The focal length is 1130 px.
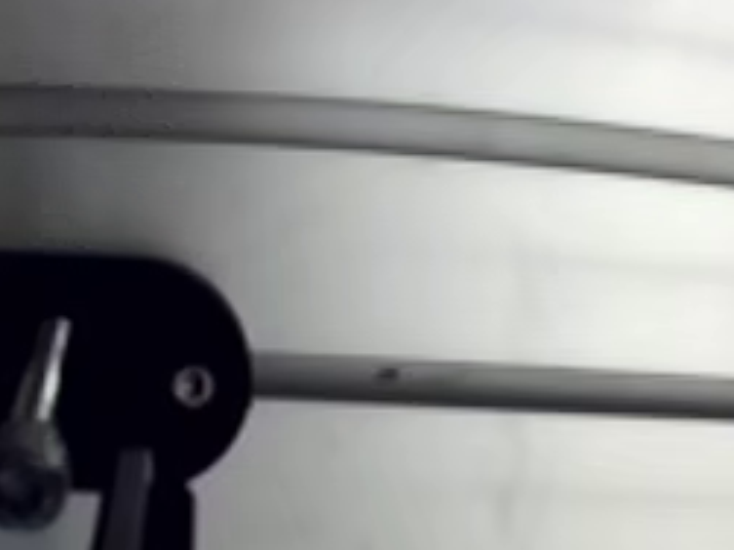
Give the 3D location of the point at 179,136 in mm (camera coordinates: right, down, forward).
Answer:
(-35, -27, 212)

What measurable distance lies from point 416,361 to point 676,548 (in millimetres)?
75

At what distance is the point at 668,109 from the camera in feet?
0.719

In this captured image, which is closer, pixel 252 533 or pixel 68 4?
pixel 68 4

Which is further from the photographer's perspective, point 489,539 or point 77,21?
point 489,539

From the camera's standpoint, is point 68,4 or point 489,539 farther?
point 489,539

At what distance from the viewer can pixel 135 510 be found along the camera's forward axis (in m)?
0.152

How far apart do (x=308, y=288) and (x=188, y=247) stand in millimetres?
24

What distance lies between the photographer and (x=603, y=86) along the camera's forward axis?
0.217 metres

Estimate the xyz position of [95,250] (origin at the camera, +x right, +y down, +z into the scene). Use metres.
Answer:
(-0.052, -0.005, 0.211)

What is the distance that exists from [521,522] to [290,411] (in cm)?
5.6

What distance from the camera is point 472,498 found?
0.230 metres

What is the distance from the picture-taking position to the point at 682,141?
0.743ft

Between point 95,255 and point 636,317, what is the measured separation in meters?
0.109

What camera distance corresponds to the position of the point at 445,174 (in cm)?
21.7

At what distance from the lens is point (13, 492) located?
0.163 m

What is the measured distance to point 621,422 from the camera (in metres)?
0.232

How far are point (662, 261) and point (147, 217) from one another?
0.104 metres

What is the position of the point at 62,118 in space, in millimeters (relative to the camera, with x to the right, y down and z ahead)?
(-58, -31, 209)

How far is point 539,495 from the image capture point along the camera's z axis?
0.762 ft

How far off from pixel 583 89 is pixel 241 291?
7.8 centimetres
